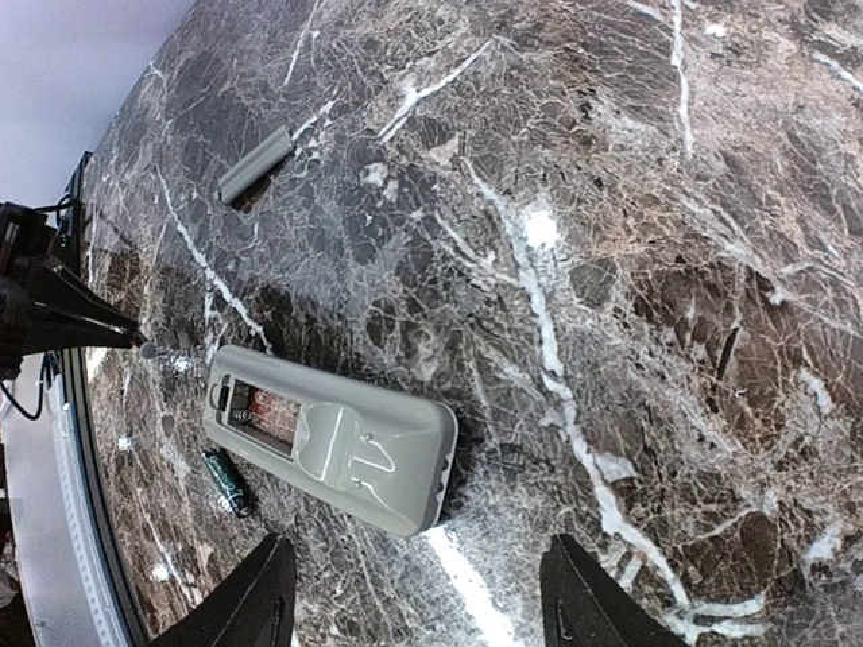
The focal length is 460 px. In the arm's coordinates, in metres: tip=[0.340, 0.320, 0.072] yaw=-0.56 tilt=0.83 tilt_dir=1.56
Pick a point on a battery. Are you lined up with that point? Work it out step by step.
Battery: at (220, 465)
Where the gripper would land, going straight down: (509, 515)
Error right in the image ≈ -0.150 m
Error up in the image ≈ 0.009 m
Image right, in the arm's axes = (cos(yaw), sin(yaw)) = (cos(-0.56), sin(-0.56)) = (0.847, -0.531)
Image up, in the arm's axes = (-sin(yaw), cos(yaw)) = (0.531, 0.847)
Move = error right × image right + error up × image up = -0.150 × (0.847, -0.531) + 0.009 × (0.531, 0.847) = (-0.122, 0.087) m
New position = tip + move = (0.340, 0.320) + (-0.122, 0.087) = (0.218, 0.407) m
Distance to move = √((-0.122)² + 0.087²) = 0.150 m
Lined up (within 0.02 m)? 0.150 ≥ 0.02, so no
